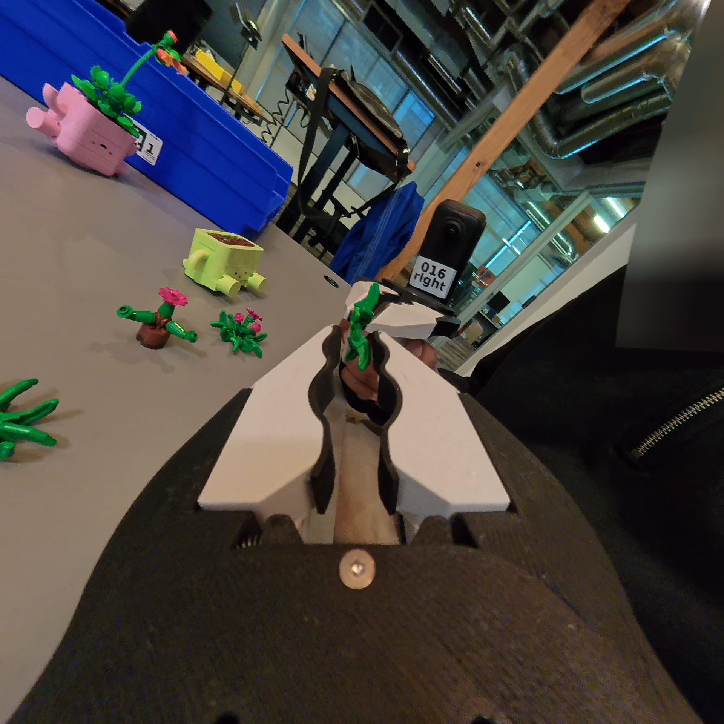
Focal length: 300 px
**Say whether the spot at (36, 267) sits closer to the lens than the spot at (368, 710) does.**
no

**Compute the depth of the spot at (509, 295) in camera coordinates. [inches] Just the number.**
192.7

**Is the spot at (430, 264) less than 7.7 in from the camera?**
no

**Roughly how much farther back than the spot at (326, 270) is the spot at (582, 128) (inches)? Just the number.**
91.1

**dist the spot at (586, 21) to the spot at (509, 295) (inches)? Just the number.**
126.4

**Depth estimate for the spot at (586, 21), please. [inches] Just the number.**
80.8

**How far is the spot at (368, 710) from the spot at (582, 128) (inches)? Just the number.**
167.0

